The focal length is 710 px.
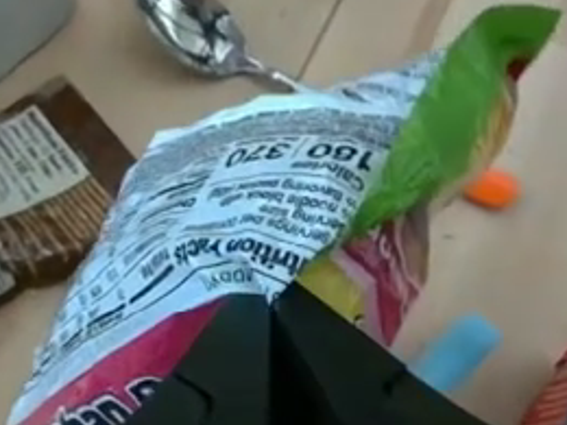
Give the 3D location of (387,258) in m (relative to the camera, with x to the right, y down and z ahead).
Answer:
(0.017, 0.008, 0.123)

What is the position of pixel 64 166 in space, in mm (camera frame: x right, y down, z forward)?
(-85, -18, 265)

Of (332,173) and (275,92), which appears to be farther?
(275,92)

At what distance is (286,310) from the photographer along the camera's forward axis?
0.095 m

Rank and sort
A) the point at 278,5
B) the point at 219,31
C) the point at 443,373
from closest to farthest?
the point at 443,373
the point at 219,31
the point at 278,5

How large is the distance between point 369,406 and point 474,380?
20.6 cm

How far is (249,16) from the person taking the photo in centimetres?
30.6

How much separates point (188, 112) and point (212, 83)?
17mm

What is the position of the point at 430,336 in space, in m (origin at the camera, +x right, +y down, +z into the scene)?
(0.052, 0.045, 0.266)

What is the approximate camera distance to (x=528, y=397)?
0.263 meters

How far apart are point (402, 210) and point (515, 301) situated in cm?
17.0

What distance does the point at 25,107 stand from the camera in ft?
0.893

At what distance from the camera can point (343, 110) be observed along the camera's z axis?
0.440 ft

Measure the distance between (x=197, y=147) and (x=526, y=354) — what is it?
0.177 m

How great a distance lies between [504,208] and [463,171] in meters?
0.166

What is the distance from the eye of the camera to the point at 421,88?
135 millimetres

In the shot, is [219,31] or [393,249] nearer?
[393,249]

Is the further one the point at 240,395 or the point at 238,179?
the point at 238,179

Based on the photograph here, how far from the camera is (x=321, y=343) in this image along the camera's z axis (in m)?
0.084

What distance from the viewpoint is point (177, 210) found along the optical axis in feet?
0.412

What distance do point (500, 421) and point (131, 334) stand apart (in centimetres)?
18.4

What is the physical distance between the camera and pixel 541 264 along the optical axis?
283 millimetres

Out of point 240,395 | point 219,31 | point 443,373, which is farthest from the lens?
point 219,31
